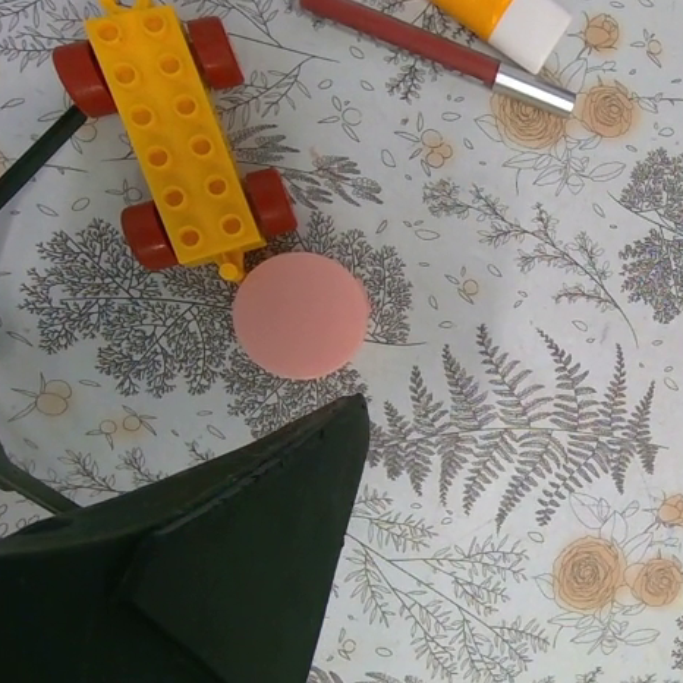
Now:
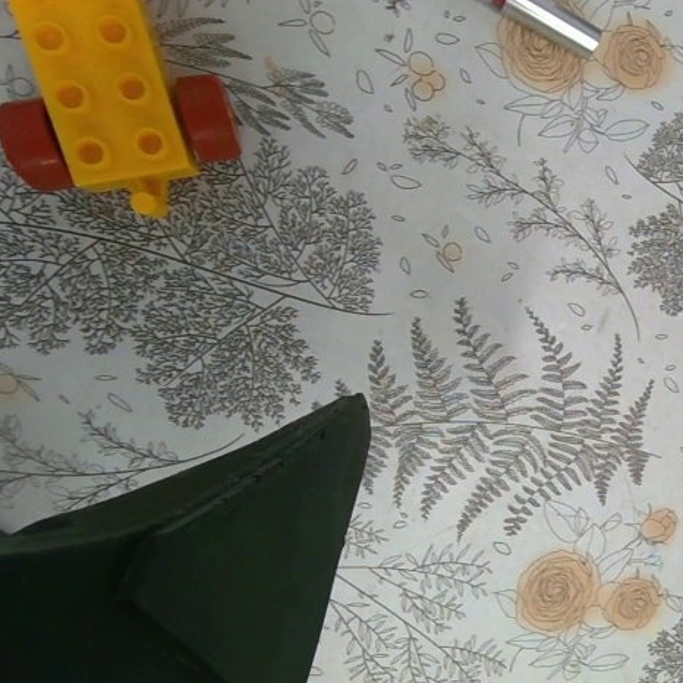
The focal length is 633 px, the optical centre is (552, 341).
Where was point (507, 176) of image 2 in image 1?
[510, 220]
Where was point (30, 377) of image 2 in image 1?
[148, 416]
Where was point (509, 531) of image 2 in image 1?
[541, 521]
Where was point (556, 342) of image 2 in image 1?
[565, 355]
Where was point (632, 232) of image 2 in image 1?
[621, 255]
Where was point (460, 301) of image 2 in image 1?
[481, 327]
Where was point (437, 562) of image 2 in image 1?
[481, 551]
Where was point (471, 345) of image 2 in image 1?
[493, 363]
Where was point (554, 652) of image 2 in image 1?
[592, 629]
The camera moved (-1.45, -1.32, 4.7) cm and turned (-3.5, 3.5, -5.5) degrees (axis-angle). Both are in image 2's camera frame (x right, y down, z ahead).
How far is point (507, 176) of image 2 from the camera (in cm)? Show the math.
Same point in image 1: (510, 220)
Lens distortion: small
With the camera's turn undone = (510, 220) rotated by (3.5, -3.5, 5.5) degrees = (484, 173)
Shift in x = 484 - 507 = -23 px
Pixels from centre = 484 - 552 = -68 px
Depth = (focal length · move right - pixels from centre · move ahead) / shift = (633 · (-1.45) - (-68) · 4.7) / (-23) = (-917.85 - (-319.6)) / (-23) = -598.25 / (-23) = 26.0 cm
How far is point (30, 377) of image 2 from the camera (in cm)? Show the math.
Same point in image 1: (148, 416)
Lens distortion: too large to triangulate
Depth by eye ≈ 21.0 cm
